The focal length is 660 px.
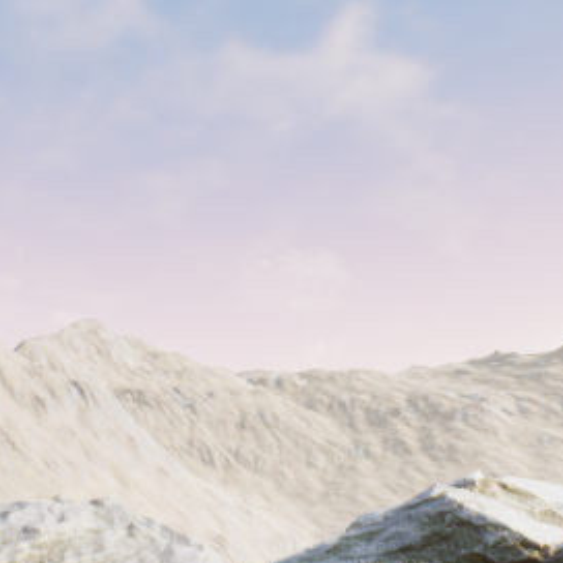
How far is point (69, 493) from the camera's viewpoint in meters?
61.0

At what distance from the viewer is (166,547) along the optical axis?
92.4ft

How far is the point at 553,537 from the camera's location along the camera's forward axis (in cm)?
1884

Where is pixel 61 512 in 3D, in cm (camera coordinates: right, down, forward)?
(-1015, 1070, 2925)

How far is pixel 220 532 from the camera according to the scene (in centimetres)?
7654

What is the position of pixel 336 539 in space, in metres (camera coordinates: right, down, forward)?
(1.55, 7.65, 19.13)

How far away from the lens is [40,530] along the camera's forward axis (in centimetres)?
2642

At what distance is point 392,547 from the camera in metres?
18.5

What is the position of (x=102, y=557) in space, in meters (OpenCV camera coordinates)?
(-7.40, 11.46, 26.22)

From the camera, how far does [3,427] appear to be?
65.7 m

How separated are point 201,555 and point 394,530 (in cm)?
1204

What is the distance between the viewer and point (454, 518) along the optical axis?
18627 millimetres

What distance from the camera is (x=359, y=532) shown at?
19150 millimetres
